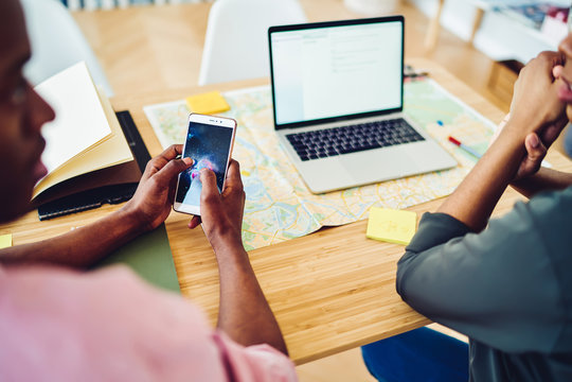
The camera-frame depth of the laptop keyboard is 44.7 in.
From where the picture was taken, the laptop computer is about 45.8 in away.
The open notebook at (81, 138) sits 38.1 in from the camera.
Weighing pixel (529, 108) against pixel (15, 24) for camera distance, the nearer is pixel (15, 24).
